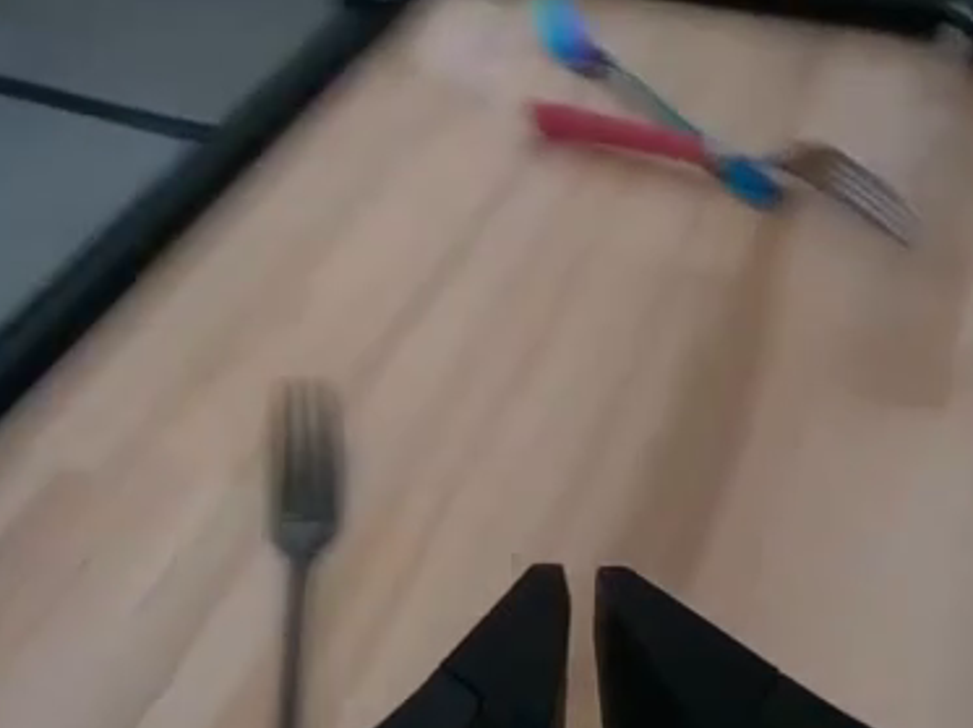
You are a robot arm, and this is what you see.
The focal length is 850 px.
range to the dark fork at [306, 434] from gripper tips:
23 centimeters
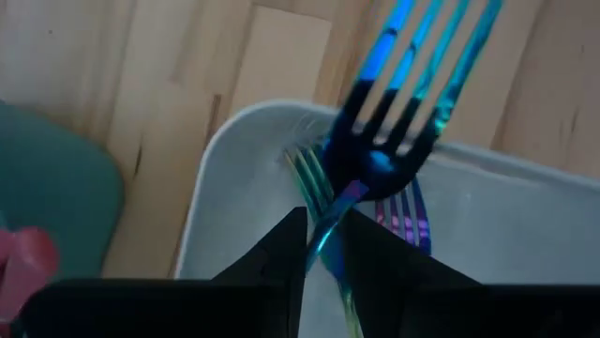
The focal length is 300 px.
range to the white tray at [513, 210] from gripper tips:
10 centimeters
